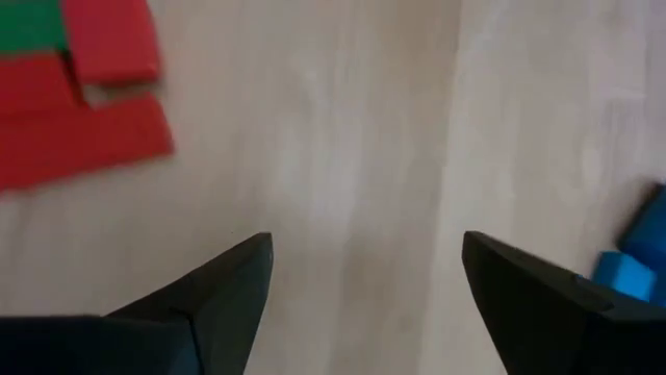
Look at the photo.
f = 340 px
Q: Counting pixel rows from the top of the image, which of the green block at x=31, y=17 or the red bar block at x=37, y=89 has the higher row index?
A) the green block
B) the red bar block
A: B) the red bar block
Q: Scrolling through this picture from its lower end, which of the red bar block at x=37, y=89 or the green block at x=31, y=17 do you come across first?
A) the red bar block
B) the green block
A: A) the red bar block
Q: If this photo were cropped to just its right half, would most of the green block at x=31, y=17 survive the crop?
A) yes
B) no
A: B) no
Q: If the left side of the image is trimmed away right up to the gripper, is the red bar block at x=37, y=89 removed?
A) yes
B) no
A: A) yes
